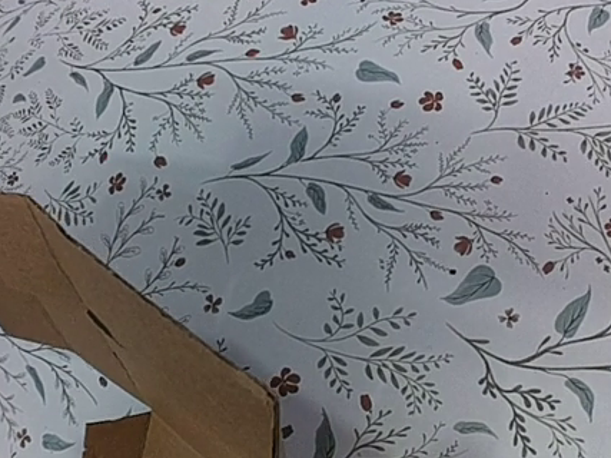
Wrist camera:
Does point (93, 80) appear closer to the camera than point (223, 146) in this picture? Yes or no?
no
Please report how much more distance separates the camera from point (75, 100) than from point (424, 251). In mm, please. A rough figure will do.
119
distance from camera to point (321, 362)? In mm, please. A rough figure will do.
272
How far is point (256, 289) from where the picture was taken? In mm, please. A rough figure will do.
296
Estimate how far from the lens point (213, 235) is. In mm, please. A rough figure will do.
315
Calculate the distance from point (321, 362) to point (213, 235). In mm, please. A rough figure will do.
109
